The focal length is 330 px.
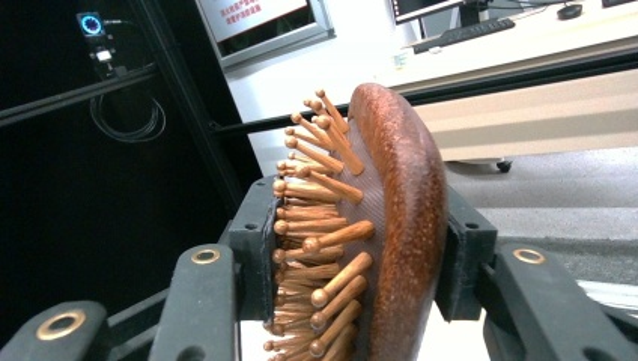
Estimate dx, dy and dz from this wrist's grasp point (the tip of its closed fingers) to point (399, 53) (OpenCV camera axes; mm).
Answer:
(293, -481, 1089)

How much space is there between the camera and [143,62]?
49.90 inches

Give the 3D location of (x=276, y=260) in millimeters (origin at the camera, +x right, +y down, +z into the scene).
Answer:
(-11, 22, 89)

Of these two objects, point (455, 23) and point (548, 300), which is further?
point (455, 23)

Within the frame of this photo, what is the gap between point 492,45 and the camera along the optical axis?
1056 mm

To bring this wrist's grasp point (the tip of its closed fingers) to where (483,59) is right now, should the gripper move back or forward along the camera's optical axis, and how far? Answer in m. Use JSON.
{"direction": "forward", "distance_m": 0.890}

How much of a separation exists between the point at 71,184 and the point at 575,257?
1768mm

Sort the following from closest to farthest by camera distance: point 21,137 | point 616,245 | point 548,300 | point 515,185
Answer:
point 548,300 → point 21,137 → point 616,245 → point 515,185

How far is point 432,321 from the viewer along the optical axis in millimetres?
387

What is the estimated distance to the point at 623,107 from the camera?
3.293ft

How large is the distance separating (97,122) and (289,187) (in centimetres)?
136.9

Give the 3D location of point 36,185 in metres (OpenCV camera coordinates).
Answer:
(-0.912, 0.015, 1.052)

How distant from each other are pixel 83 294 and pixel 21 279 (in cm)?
19.3

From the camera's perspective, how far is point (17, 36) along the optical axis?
1003 millimetres

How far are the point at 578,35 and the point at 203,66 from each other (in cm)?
127.1

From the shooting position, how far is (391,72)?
48.12 inches

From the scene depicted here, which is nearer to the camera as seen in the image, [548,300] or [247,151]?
[548,300]

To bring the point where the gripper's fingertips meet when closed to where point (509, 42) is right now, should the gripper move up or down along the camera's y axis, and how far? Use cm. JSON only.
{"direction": "up", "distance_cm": 44.6}

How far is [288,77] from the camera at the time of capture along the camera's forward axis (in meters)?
1.414

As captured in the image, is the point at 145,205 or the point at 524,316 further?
the point at 145,205

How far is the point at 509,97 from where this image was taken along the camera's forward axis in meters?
1.124

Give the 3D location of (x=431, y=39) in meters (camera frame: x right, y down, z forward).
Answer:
(0.477, -0.594, 1.364)

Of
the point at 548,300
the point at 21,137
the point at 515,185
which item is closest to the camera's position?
the point at 548,300

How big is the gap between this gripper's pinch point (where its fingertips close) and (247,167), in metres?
1.411

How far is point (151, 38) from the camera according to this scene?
123.6 cm

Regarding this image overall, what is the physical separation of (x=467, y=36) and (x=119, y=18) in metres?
1.301

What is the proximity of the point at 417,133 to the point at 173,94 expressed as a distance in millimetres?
1438
